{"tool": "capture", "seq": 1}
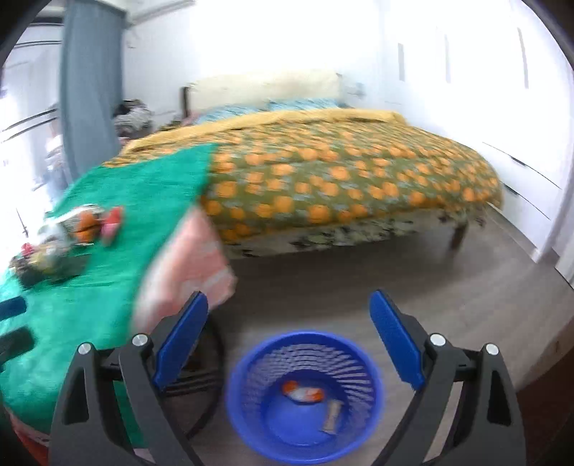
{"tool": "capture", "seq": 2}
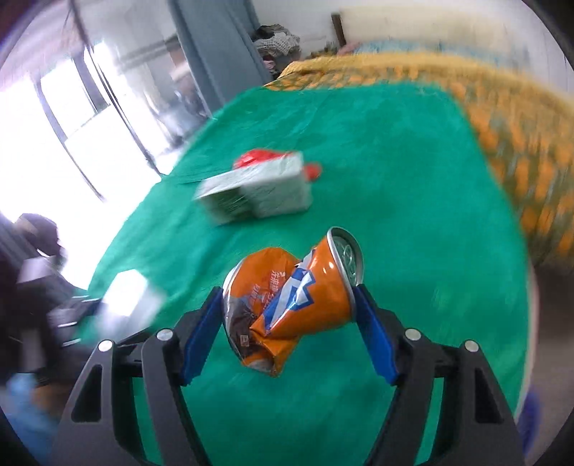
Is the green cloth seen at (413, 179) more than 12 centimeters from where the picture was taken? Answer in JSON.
{"answer": true}

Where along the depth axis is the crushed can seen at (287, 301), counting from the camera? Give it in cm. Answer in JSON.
{"answer_cm": 10.0}

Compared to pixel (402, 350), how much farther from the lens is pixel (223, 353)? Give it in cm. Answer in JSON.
{"answer_cm": 8.7}

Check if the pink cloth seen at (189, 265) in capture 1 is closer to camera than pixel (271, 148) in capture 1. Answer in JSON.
{"answer": true}

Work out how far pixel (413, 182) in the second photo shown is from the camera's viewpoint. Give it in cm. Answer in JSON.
{"answer_cm": 21.5}

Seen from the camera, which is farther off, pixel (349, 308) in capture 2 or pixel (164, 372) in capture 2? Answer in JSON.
{"answer": "pixel (349, 308) in capture 2"}

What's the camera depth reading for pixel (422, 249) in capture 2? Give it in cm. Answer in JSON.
{"answer_cm": 16.1}

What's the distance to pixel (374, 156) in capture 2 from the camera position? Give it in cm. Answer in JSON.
{"answer_cm": 26.4}

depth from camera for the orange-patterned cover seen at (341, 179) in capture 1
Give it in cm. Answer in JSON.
{"answer_cm": 55.3}

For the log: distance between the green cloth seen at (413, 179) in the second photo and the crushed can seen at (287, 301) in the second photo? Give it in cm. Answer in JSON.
{"answer_cm": 20.9}

